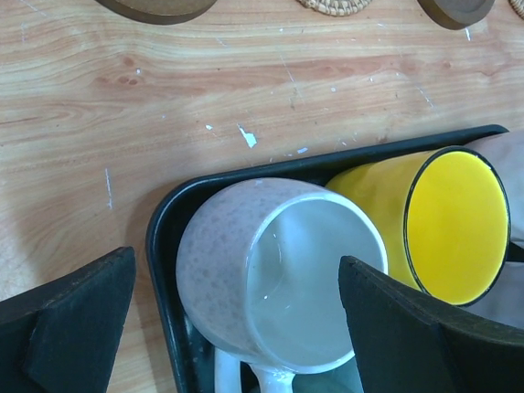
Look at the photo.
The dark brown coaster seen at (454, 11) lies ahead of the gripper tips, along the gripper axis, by 25.0 cm.
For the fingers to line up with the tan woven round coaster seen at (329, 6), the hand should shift 6.3 cm right.
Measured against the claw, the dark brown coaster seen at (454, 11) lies right.
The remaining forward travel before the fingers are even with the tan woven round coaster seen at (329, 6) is 19.8 cm.
